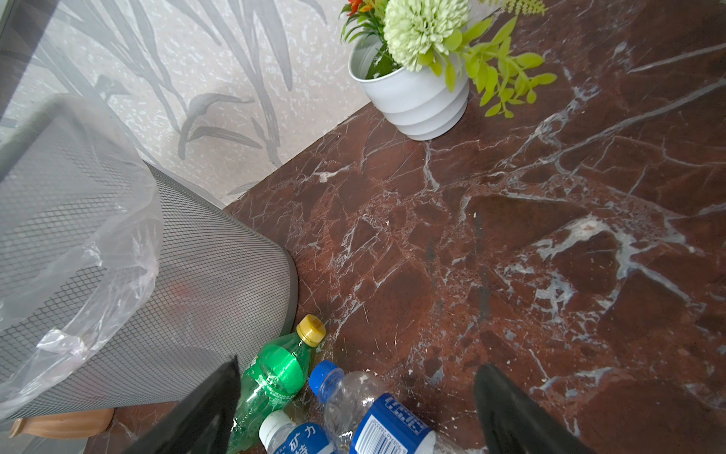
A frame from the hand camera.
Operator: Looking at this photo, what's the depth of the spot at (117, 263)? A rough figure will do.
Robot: It's roughly 18 centimetres from the lens.
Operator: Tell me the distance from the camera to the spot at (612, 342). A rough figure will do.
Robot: Maybe 18 centimetres.
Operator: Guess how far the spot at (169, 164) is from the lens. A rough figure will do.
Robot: It's roughly 54 centimetres from the lens.
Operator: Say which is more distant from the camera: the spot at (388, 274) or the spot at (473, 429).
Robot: My answer is the spot at (388, 274).
